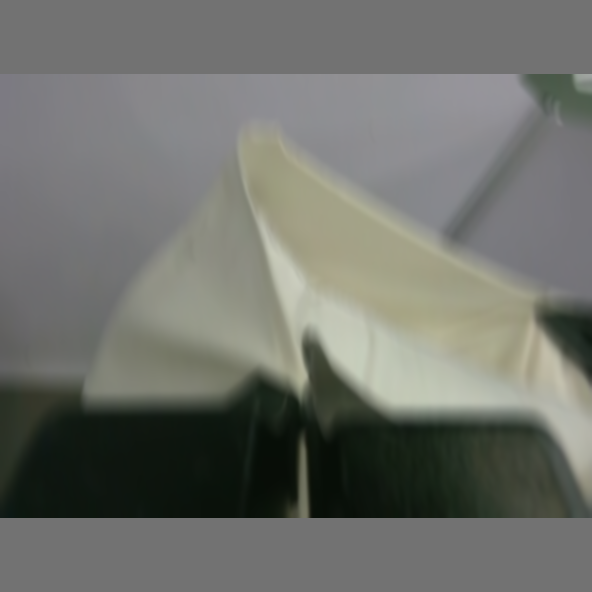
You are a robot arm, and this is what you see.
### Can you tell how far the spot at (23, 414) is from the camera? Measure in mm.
669

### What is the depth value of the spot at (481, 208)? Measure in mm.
839

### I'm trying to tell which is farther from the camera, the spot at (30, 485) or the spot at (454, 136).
spot at (454, 136)

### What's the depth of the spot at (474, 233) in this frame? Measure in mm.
868

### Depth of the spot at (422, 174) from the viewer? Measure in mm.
786

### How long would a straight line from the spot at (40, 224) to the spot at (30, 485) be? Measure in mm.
690

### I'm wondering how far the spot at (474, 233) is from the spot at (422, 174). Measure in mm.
209

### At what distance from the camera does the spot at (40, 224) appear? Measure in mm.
578

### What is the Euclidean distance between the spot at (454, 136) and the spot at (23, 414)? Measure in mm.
1016

